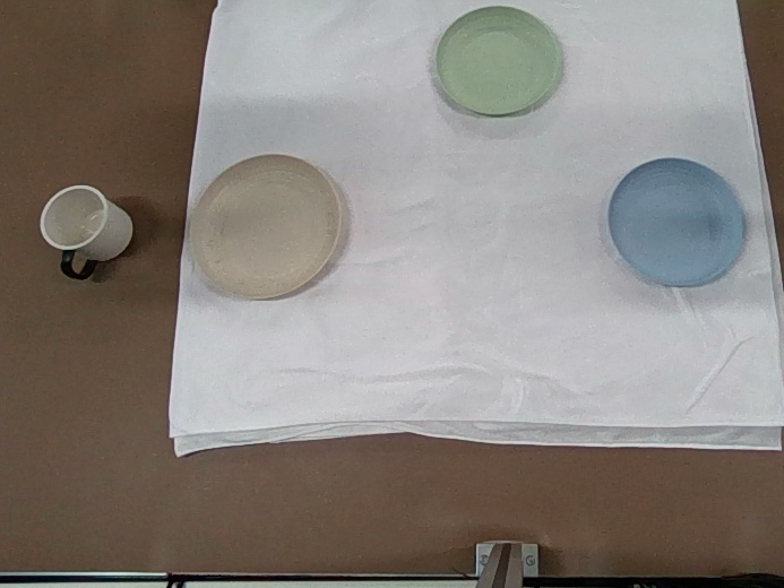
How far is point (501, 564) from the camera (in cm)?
96.9
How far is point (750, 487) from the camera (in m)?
0.989
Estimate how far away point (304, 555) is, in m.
0.971
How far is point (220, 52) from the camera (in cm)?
123.3
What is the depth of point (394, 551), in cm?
97.1
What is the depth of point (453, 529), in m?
0.975
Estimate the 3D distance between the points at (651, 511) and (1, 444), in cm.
88.9
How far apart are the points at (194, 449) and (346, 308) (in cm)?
27.4
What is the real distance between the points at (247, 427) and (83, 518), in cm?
24.0
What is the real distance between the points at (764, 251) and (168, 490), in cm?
89.2
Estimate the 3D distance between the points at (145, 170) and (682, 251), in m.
0.838
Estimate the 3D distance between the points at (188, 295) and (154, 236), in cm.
12.2
